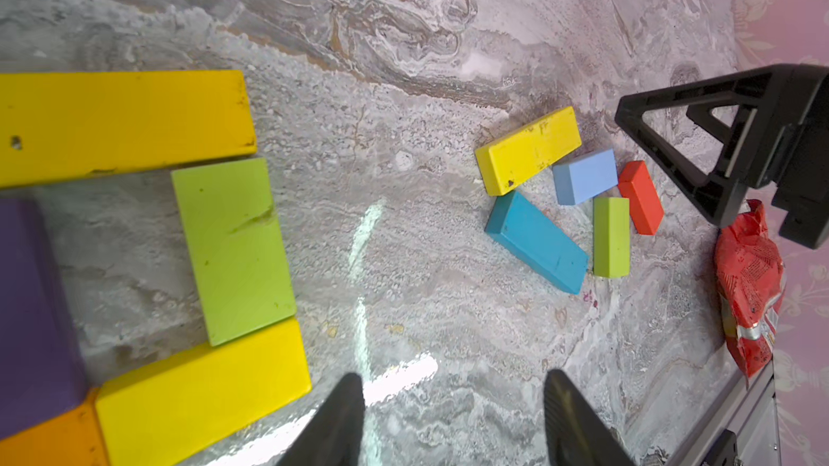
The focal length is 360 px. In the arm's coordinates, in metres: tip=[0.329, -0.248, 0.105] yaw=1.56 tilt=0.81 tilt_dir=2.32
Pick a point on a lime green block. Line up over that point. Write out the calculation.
Lime green block: pixel (223, 193)
Going straight down, the gripper lands at: (335, 309)
Offset right in the image ≈ -0.047 m
Offset up in the image ≈ 0.050 m
Image right, in the arm's axes = (cos(yaw), sin(yaw)) = (cos(1.56), sin(1.56)) = (0.011, 1.000)
Image up, in the arm's axes = (-sin(yaw), cos(yaw)) = (-1.000, 0.011)
Move = offset right · image right + offset up · image up = -0.047 · (0.011, 1.000) + 0.050 · (-1.000, 0.011) = (-0.051, -0.046) m
Target = tip + move = (0.329, -0.248) + (-0.051, -0.046) = (0.278, -0.294) m
Distance to move = √((-0.051)² + (-0.046)²) = 0.069 m
Already lined up (within 0.02 m)? 0.069 ≥ 0.02, so no
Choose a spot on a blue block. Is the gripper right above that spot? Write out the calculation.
Blue block: pixel (520, 228)
Going straight down, the gripper lands at: (335, 309)
Offset right in the image ≈ 0.109 m
Offset up in the image ≈ 0.032 m
Image right, in the arm's axes = (cos(yaw), sin(yaw)) = (cos(1.56), sin(1.56)) = (0.011, 1.000)
Image up, in the arm's axes = (-sin(yaw), cos(yaw)) = (-1.000, 0.011)
Move = offset right · image right + offset up · image up = 0.109 · (0.011, 1.000) + 0.032 · (-1.000, 0.011) = (-0.031, 0.109) m
Target = tip + move = (0.329, -0.248) + (-0.031, 0.109) = (0.298, -0.139) m
Distance to move = √((-0.031)² + 0.109²) = 0.113 m
Lined up (within 0.02 m)? 0.113 ≥ 0.02, so no
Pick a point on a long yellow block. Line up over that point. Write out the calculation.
Long yellow block: pixel (520, 153)
Going straight down, the gripper lands at: (335, 309)
Offset right in the image ≈ 0.110 m
Offset up in the image ≈ 0.076 m
Image right, in the arm's axes = (cos(yaw), sin(yaw)) = (cos(1.56), sin(1.56)) = (0.011, 1.000)
Image up, in the arm's axes = (-sin(yaw), cos(yaw)) = (-1.000, 0.011)
Move = offset right · image right + offset up · image up = 0.110 · (0.011, 1.000) + 0.076 · (-1.000, 0.011) = (-0.075, 0.111) m
Target = tip + move = (0.329, -0.248) + (-0.075, 0.111) = (0.254, -0.137) m
Distance to move = √((-0.075)² + 0.111²) = 0.134 m
Already lined up (within 0.02 m)? 0.134 ≥ 0.02, so no
